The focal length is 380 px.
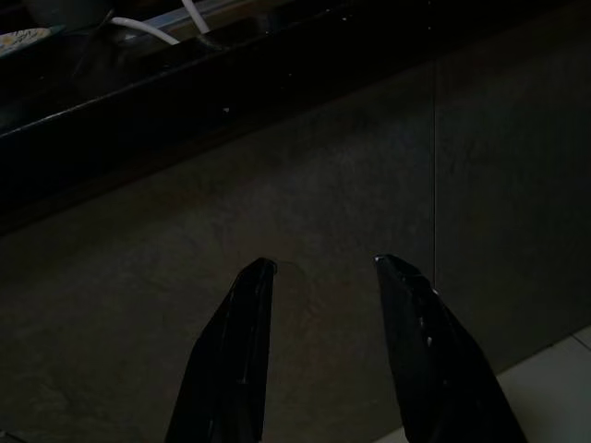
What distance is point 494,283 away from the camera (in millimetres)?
541

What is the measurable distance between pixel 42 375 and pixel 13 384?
2.2 centimetres

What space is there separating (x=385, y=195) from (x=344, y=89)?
122mm

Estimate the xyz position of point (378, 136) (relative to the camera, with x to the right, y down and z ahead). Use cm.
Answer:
(6.8, -7.2, 32.8)

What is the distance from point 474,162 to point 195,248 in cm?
29.6

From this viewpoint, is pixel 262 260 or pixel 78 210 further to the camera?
pixel 78 210

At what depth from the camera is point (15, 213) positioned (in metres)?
0.24

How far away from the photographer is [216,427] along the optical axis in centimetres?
6.0

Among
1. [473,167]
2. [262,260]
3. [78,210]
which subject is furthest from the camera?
[473,167]

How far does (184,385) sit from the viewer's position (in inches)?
2.60

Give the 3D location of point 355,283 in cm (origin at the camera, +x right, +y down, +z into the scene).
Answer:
(6.2, 7.4, 42.3)

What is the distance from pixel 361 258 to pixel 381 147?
5.06 inches

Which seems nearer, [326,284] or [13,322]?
[13,322]

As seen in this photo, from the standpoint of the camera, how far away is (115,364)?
1.156 feet

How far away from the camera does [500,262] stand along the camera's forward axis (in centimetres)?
51.8

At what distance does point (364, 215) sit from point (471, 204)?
0.14m

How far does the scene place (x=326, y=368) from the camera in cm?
49.2

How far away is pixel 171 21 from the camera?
0.59 meters

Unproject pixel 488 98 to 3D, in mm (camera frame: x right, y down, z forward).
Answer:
(180, -115, 355)

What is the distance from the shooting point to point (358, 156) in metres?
0.33

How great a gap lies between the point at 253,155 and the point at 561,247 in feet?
1.71

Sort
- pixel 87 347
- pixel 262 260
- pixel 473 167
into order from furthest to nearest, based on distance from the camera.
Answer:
pixel 473 167
pixel 87 347
pixel 262 260

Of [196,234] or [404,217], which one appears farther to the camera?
[404,217]
